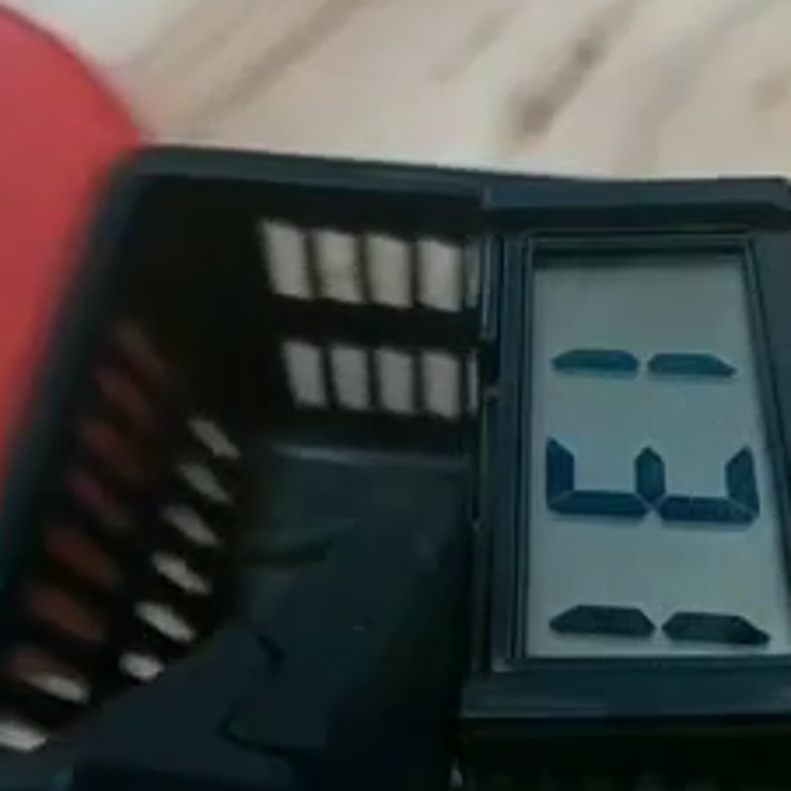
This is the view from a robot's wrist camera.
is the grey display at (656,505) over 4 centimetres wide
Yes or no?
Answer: no
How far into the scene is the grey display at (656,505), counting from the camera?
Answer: Around 9.8 centimetres.
